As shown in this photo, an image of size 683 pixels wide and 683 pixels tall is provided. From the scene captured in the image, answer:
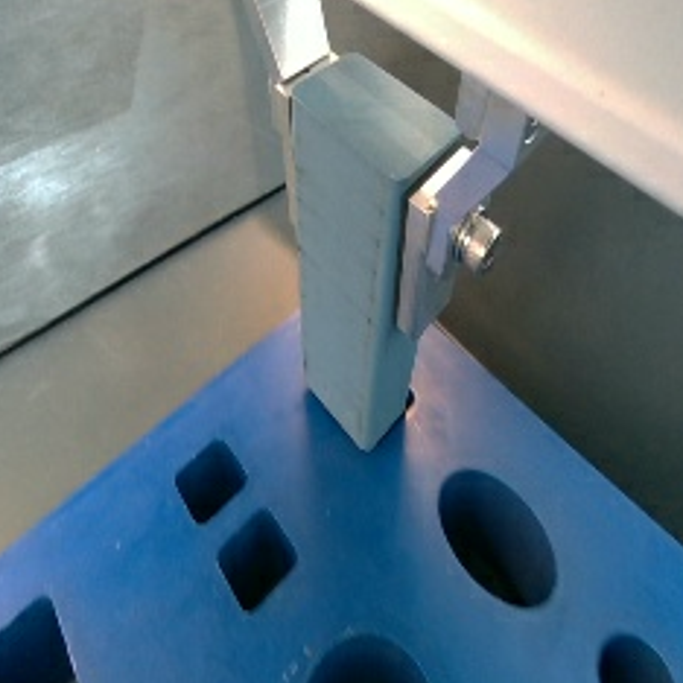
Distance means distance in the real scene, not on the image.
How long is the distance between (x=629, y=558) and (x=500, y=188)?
0.144 metres

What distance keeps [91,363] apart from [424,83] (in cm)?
23.8

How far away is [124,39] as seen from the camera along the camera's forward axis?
1.075ft

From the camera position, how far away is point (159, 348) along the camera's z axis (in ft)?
0.943

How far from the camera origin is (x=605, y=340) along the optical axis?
0.212 m

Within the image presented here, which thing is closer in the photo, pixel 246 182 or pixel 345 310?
pixel 345 310

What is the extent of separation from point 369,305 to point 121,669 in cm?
11.8

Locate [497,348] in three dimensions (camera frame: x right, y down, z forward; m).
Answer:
(0.089, 0.003, 0.258)

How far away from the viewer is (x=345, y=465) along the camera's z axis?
181mm

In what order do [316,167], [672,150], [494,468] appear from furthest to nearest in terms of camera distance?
1. [494,468]
2. [316,167]
3. [672,150]

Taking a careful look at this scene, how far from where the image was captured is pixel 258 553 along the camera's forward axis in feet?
0.601

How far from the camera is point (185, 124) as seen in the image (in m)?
0.342

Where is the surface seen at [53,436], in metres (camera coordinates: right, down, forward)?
(-0.162, 0.040, 0.256)

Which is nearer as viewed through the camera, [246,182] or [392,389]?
[392,389]

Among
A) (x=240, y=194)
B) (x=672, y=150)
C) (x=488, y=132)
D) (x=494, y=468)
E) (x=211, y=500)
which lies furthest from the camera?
(x=240, y=194)

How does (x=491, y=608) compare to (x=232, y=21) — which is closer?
(x=491, y=608)

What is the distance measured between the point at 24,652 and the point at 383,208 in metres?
0.174

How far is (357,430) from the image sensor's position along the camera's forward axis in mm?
177

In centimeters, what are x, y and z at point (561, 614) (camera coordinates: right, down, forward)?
(7.3, 6.7, 14.8)

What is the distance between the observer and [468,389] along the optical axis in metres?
0.197

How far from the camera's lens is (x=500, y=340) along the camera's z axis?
25.5cm

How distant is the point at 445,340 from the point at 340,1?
0.641 feet

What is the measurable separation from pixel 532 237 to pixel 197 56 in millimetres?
269
